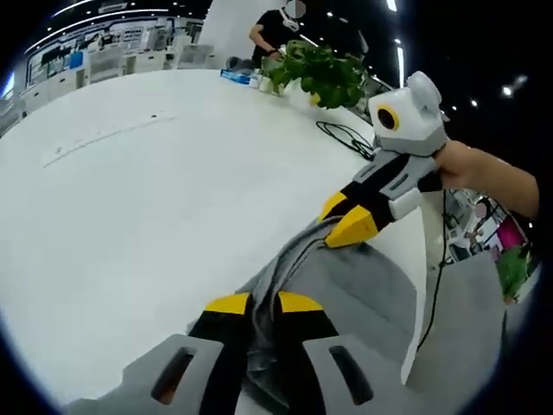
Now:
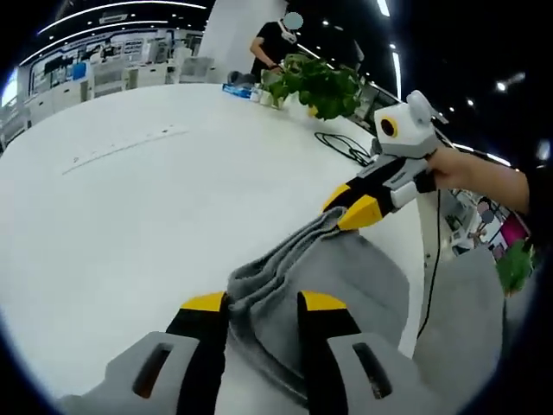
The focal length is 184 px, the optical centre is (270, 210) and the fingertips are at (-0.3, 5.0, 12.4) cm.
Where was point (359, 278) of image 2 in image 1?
[360, 290]
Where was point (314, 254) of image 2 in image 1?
[311, 263]
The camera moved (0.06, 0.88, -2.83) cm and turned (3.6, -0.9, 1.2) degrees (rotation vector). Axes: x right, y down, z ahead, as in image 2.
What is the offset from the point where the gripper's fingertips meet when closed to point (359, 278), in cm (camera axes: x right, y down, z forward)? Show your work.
Match in image 1: (360, 290)
Lens distortion: too large to triangulate
Depth by eye ≈ 15.4 cm
Right of the camera ≈ 8.6 cm
Down from the camera ≈ 6.7 cm
Offset = (right, down, depth) - fingertips = (8.6, 6.7, 15.4) - (-0.3, 5.0, 12.4) = (8.9, 1.7, 3.0) cm
Would closing now pinch that exact spot? no
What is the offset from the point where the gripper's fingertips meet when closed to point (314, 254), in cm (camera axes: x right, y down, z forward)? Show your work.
Match in image 1: (311, 263)
Lens distortion: small
Without the rotation = (311, 263) rotated by (-3.6, 0.9, -1.2) degrees = (316, 275)
Disparity in y = 275 - 254 = 21 px
Pixels from centre = 275 - 210 = 65 px
Depth = (focal length · move down - pixels from centre · move ahead) / disparity = (184 · 0.88 - 65 · (-2.83)) / 21 = (161.92 - (-183.95)) / 21 = 345.87 / 21 = 16.5 cm
Right of the camera ≈ 4.1 cm
Down from the camera ≈ 4.2 cm
Offset = (right, down, depth) - fingertips = (4.1, 4.2, 16.5) - (-0.3, 5.0, 12.4) = (4.4, -0.8, 4.1) cm
Would closing now pinch that exact spot? no
